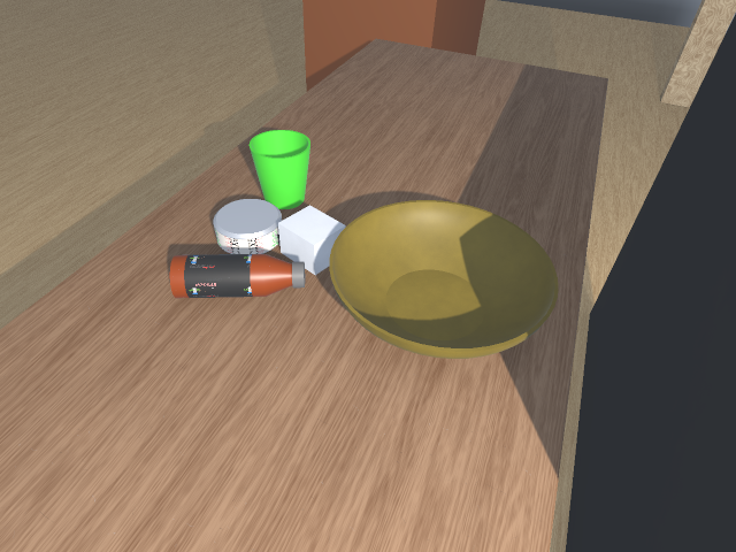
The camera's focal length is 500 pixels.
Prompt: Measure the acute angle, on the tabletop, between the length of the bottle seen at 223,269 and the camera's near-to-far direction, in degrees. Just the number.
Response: 84

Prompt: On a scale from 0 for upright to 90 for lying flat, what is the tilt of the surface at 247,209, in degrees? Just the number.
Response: 90

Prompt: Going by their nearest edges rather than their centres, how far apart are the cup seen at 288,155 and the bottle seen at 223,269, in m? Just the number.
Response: 0.136

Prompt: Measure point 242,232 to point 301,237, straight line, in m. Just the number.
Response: 0.078

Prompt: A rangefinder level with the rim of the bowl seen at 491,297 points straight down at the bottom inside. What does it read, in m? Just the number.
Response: 0.059

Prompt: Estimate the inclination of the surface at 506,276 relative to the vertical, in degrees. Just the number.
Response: 53

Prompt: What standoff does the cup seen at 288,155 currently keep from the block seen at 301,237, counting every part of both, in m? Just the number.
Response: 0.059

